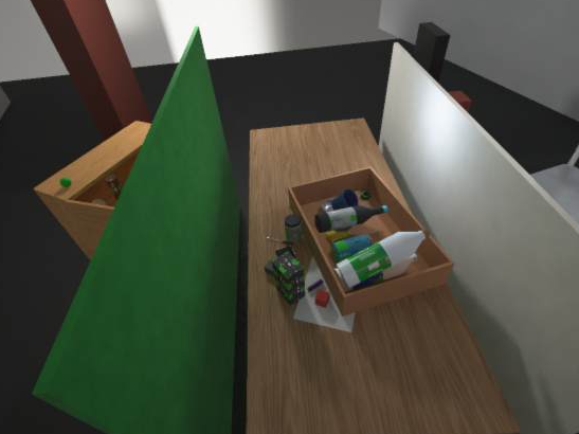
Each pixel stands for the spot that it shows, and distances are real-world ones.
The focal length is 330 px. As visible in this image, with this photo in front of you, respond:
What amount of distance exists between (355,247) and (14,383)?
6.140ft

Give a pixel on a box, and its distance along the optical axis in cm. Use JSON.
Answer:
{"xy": [289, 277], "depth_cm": 104.4}

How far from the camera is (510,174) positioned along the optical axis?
0.993 m

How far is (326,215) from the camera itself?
1281 millimetres

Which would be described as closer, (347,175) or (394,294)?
(394,294)

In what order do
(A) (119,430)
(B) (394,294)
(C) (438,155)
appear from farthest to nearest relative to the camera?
(C) (438,155) > (B) (394,294) > (A) (119,430)

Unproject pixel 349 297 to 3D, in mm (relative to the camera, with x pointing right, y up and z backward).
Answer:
(195, -260, -1041)

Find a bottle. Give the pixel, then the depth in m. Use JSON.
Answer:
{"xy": [345, 217], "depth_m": 1.287}

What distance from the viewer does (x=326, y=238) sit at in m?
1.365

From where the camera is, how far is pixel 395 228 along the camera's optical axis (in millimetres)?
1389

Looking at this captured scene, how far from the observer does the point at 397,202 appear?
4.416 feet

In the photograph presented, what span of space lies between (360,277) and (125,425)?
72.8 centimetres

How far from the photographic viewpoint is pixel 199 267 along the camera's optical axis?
3.952ft

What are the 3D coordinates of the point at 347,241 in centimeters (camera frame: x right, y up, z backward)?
(22.3, -9.5, -123.8)

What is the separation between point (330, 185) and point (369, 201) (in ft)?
0.645

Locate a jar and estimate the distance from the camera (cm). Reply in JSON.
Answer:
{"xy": [293, 228], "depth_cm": 130.8}

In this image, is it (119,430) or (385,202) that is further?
(385,202)

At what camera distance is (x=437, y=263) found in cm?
117.5

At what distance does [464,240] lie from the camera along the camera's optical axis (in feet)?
4.197

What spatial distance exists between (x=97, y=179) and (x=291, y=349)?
1131 mm
